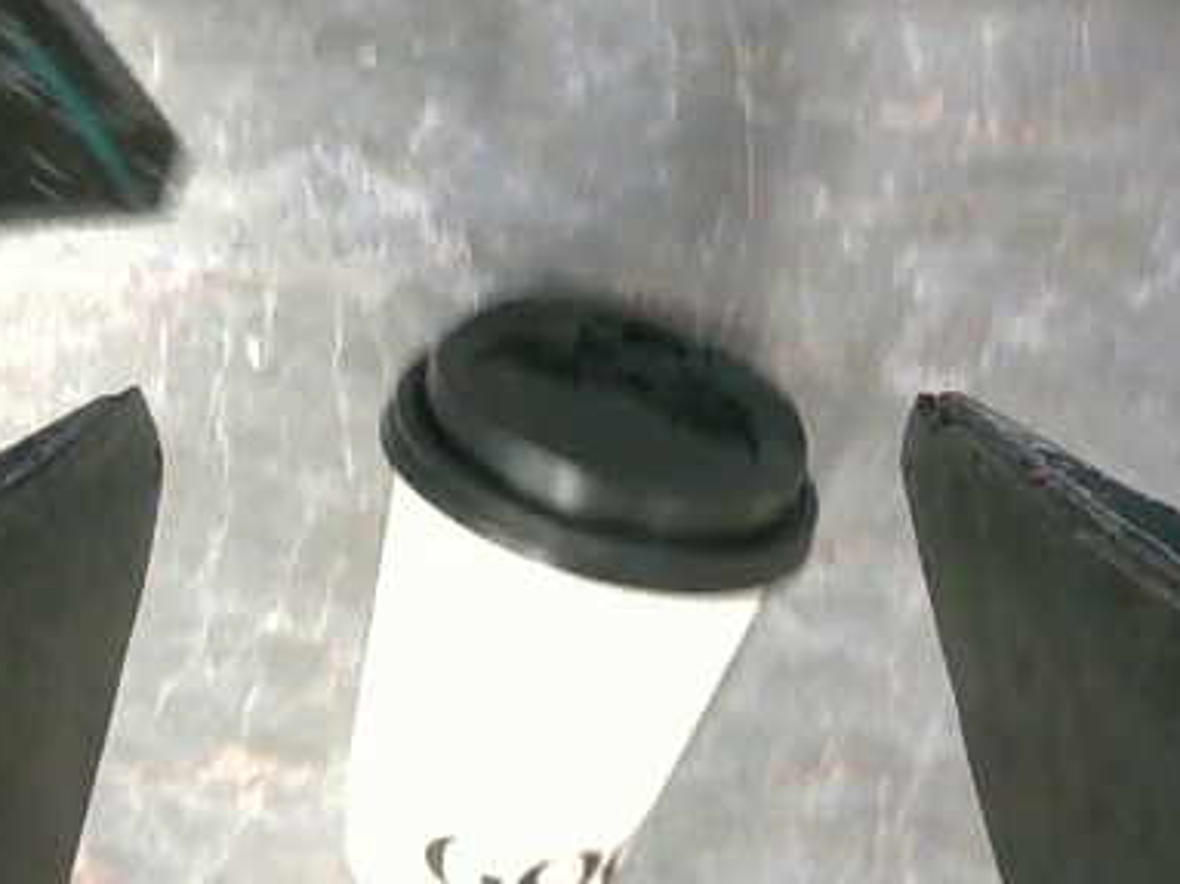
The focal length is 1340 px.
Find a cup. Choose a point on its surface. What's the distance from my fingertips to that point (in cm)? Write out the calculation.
Where the fingertips would meet: at (527, 422), depth ~ 15.0 cm
Cup: at (608, 506), depth ~ 23.4 cm
Forward = object depth - fingertip depth = 23.4 - 15.0 = 8.4 cm
Right of the fingertips ~ 1.3 cm
Down from the fingertips ~ 2.4 cm
Total distance = sqrt(forward**2 + right**2 + down**2) = sqrt(8.4**2 + 1.3**2 + 2.4**2) = 8.8 cm
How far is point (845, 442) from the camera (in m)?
0.321
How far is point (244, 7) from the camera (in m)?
0.300
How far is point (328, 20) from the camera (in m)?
0.301
